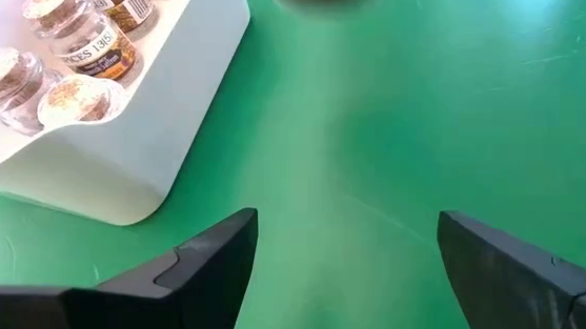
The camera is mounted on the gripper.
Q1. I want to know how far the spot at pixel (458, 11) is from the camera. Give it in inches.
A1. 8 in or so.

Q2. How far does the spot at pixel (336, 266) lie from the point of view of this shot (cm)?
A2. The camera is 15 cm from the spot at pixel (336, 266).

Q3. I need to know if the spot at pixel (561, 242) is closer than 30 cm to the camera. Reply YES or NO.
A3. YES

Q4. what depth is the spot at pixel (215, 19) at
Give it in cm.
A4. 20 cm.

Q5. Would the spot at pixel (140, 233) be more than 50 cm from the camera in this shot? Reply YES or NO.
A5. NO

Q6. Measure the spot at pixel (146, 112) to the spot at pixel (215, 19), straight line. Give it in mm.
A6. 77 mm

